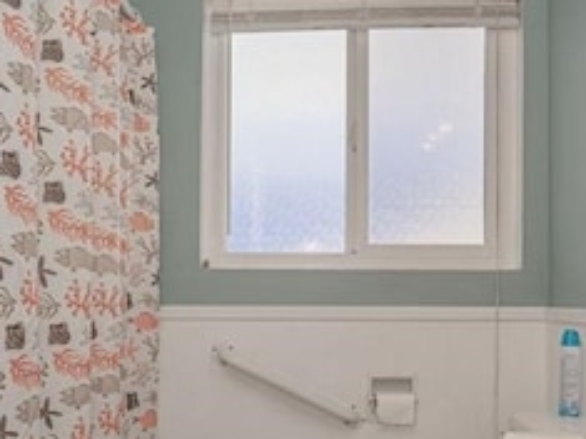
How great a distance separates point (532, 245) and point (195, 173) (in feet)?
3.47

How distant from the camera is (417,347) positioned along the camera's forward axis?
6.00ft

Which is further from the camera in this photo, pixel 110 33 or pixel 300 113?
pixel 300 113

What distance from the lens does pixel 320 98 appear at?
2.02 meters

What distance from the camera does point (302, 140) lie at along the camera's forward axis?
2005mm

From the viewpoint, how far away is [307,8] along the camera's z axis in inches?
79.3

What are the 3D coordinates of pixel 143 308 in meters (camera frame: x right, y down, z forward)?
(-0.42, 0.26, 1.75)

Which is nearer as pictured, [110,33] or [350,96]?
[110,33]

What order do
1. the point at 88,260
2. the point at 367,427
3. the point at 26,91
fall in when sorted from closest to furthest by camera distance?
the point at 26,91, the point at 88,260, the point at 367,427

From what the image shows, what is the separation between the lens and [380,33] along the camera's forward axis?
2.03m

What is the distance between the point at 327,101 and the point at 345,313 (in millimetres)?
670

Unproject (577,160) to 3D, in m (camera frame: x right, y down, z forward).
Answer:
(0.79, -0.15, 1.71)

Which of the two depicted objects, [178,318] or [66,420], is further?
[178,318]

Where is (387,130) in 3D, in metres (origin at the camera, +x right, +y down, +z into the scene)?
(0.31, -0.26, 1.99)

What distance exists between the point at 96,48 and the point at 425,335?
3.84 ft

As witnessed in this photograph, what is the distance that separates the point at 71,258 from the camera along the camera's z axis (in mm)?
1304

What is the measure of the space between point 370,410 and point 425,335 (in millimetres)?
282

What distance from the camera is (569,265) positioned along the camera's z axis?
5.64 ft

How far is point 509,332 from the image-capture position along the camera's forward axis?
1833 millimetres

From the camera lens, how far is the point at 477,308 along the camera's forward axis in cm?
185

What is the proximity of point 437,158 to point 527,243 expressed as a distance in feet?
1.26

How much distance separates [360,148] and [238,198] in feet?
1.36

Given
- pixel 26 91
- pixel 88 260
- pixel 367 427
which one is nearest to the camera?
pixel 26 91
